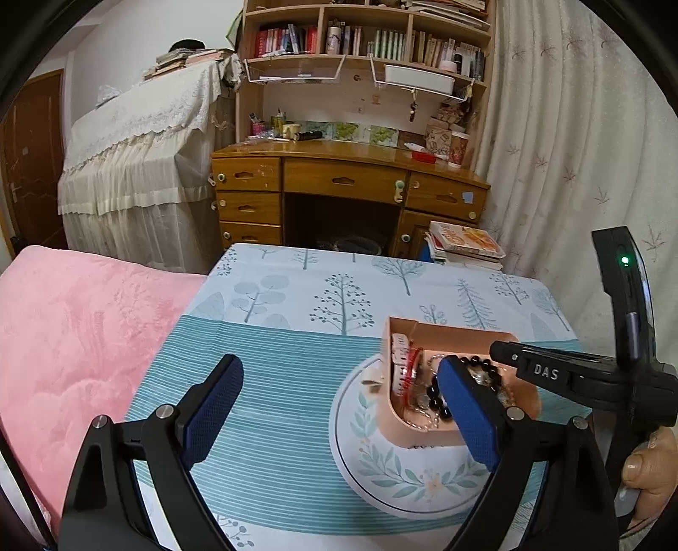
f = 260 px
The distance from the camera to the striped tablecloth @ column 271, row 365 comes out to 28 centimeters.
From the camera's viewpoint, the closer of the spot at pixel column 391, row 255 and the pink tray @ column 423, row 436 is the pink tray @ column 423, row 436.
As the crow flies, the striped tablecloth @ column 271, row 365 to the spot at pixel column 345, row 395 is 9 centimeters.
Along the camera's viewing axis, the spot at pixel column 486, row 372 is 25 centimeters out.
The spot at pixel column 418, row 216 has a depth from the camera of 100 centimeters.
